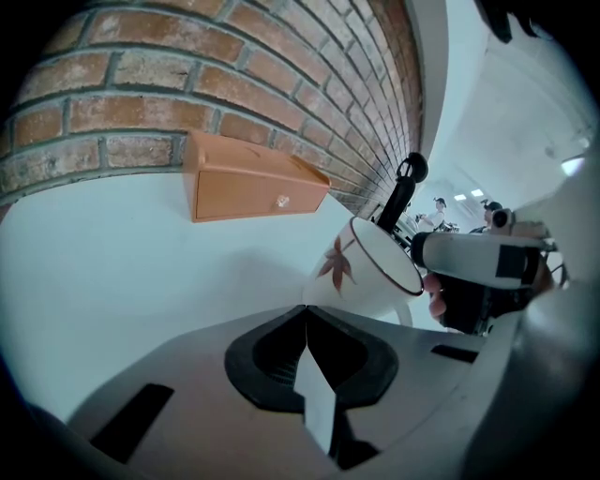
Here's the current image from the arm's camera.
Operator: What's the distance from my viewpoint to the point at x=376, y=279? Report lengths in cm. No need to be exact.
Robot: 10
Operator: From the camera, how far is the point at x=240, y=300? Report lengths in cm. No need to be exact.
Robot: 12
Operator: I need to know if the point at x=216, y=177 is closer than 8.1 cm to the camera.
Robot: No
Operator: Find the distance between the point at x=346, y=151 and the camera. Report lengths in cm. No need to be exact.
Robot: 45
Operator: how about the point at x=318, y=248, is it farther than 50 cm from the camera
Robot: No
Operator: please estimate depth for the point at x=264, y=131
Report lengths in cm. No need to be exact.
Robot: 24
